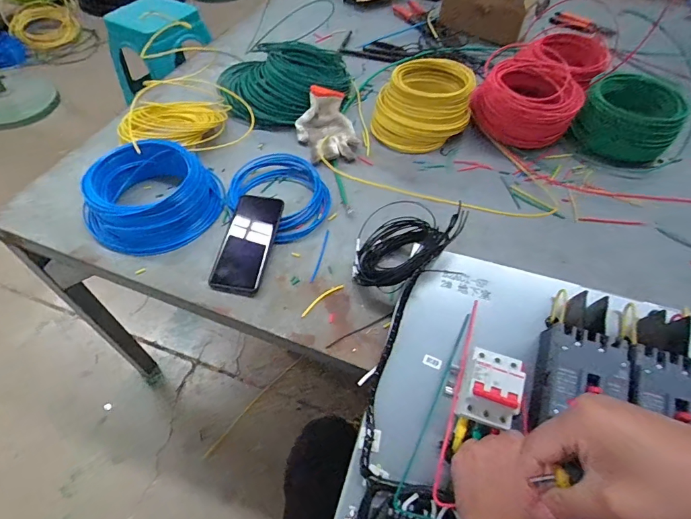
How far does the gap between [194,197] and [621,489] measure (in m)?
0.645

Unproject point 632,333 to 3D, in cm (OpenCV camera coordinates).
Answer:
(36.2, 9.3, 51.8)

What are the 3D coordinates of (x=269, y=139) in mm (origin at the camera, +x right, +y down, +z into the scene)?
(-147, -232, 794)

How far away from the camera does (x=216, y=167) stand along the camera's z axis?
0.752 meters

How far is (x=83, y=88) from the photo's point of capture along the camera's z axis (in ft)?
6.231

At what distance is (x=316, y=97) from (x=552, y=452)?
0.709 meters

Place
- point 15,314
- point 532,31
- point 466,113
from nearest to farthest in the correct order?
point 466,113, point 532,31, point 15,314

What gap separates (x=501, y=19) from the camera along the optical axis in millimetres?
942

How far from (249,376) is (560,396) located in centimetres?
88.3

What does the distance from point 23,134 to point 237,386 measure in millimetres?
1635

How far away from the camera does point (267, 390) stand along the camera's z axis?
112.5cm

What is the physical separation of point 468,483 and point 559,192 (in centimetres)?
54.0

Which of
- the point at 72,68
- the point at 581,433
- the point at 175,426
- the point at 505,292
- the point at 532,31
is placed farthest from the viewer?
the point at 72,68

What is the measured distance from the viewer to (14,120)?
183.4 centimetres

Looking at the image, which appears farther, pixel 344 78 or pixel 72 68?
pixel 72 68

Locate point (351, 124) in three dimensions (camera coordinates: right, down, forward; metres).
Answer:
(0.013, -0.270, 0.817)

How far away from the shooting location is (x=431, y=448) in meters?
0.484

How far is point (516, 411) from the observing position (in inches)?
17.13

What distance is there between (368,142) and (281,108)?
0.184m

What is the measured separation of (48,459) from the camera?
111.9cm

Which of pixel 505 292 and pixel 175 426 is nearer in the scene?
pixel 505 292

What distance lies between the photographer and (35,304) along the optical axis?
1.266 meters

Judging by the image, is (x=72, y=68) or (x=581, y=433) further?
(x=72, y=68)
